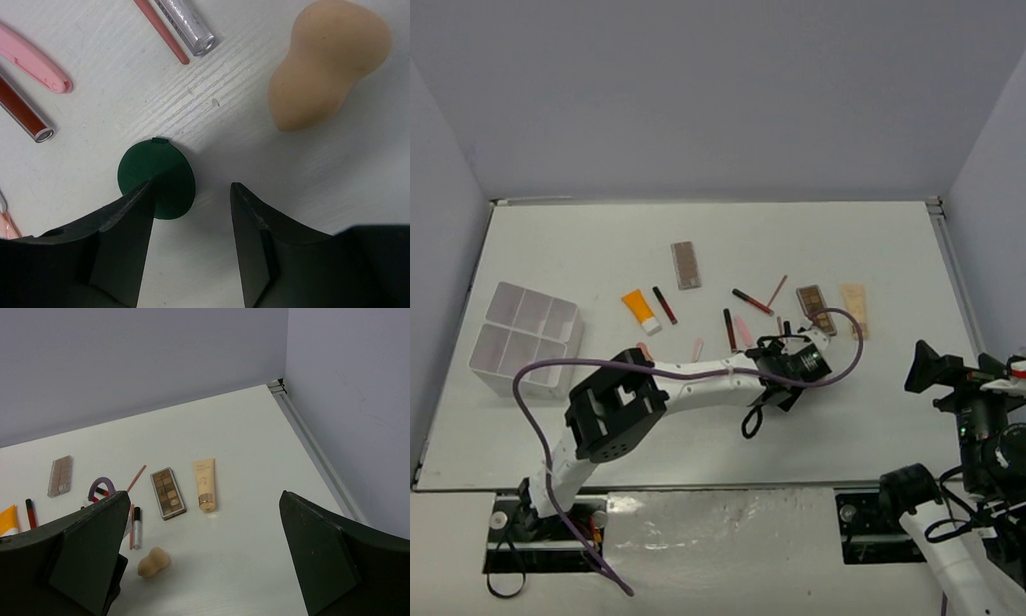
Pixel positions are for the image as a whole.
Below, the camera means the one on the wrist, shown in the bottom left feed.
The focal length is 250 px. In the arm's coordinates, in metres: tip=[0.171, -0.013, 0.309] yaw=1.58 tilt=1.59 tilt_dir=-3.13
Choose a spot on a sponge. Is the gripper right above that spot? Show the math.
Sponge: pixel (154, 561)
Where the gripper would land: (242, 612)
Offset right in the image ≈ -0.140 m
Offset up in the image ≈ 0.073 m
Image right, in the arm's axes = (cos(yaw), sin(yaw)) = (cos(1.58), sin(1.58)) = (-0.009, 1.000)
Image up, in the arm's axes = (-sin(yaw), cos(yaw)) = (-1.000, -0.009)
Move = offset right × image right + offset up × image up = -0.140 × (-0.009, 1.000) + 0.073 × (-1.000, -0.009) = (-0.072, -0.141) m
Target = tip + move = (0.171, -0.013) + (-0.072, -0.141) = (0.099, -0.154) m
Distance to move = √((-0.072)² + (-0.141)²) = 0.158 m
Lined up (within 0.02 m)? 0.158 ≥ 0.02, so no
